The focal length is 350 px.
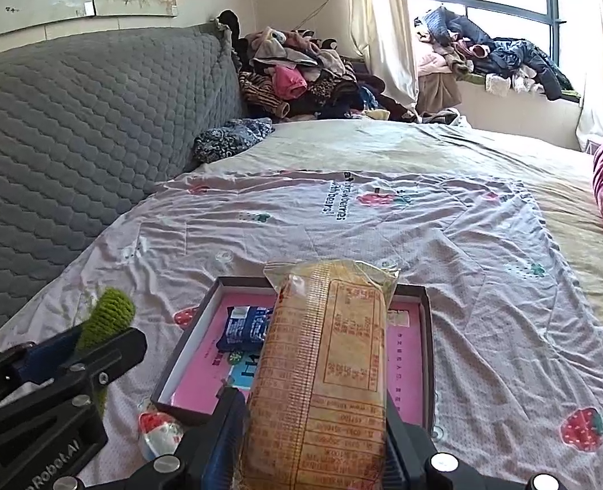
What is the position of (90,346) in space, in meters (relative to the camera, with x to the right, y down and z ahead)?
(-0.098, 0.043, 0.136)

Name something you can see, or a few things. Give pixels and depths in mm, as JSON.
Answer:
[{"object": "blue snack packet", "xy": [244, 330], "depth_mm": 428}, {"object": "long yellow snack bag", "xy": [318, 387], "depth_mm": 91}, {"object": "pink floor", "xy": [416, 392], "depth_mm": 344}, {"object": "small red-and-white packet", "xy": [158, 431], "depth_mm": 287}]

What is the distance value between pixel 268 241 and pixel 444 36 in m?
2.574

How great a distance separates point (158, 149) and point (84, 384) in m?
1.123

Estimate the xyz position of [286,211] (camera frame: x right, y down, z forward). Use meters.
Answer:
(-0.030, -0.070, 0.730)

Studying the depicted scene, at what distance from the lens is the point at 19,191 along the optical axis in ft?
1.981

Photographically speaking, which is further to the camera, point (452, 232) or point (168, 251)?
point (168, 251)

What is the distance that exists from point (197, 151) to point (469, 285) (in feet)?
3.572

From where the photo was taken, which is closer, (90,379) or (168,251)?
(90,379)

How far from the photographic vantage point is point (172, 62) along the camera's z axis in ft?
3.884

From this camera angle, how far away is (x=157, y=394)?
1.157 ft

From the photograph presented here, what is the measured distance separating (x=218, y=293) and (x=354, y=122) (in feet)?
4.119

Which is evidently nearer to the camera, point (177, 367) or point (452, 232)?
point (177, 367)

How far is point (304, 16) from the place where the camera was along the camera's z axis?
7.196 feet

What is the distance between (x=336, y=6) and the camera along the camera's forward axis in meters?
2.094

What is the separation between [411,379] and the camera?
0.360m

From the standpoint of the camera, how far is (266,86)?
1.688m

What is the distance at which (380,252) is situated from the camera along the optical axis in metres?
0.568
